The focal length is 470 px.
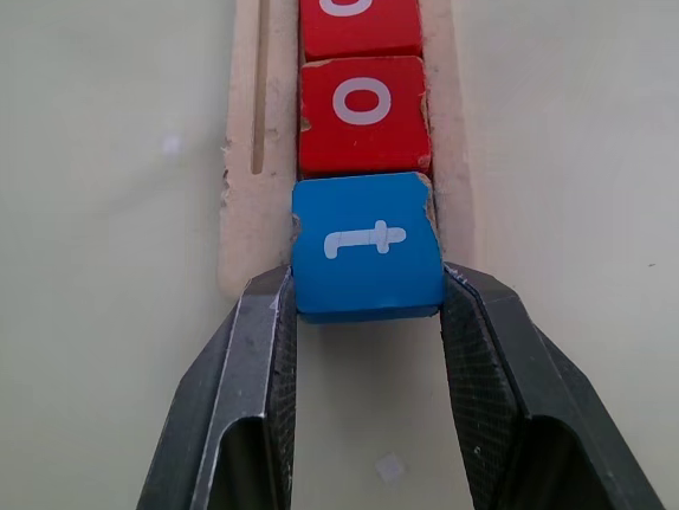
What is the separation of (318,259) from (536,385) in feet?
0.156

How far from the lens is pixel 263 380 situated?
64 mm

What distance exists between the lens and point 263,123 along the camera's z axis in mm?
123

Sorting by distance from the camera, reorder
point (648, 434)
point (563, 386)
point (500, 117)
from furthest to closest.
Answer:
point (500, 117) → point (648, 434) → point (563, 386)

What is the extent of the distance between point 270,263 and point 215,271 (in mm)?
15

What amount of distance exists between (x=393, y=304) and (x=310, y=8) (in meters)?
0.085

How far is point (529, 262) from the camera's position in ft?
0.363

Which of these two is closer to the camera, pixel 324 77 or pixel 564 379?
pixel 564 379

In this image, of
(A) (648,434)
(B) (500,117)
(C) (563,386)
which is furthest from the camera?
(B) (500,117)

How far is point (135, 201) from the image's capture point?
12.2 centimetres

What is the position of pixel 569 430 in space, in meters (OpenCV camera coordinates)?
(0.028, 0.022, 0.058)

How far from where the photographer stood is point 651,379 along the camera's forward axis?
10.4 cm

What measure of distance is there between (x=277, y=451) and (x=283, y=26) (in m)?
0.114

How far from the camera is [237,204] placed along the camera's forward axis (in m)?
0.116

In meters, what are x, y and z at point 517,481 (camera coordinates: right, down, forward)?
(0.024, 0.031, 0.064)

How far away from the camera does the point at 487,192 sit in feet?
0.379

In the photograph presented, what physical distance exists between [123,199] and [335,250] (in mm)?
64

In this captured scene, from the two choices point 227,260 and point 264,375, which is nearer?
point 264,375

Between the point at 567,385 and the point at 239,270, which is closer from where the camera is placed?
the point at 567,385

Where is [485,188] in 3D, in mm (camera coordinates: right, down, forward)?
(36, -16, 116)

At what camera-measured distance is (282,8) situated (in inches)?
5.19

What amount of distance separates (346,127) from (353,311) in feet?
0.154

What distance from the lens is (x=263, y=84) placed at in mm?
127
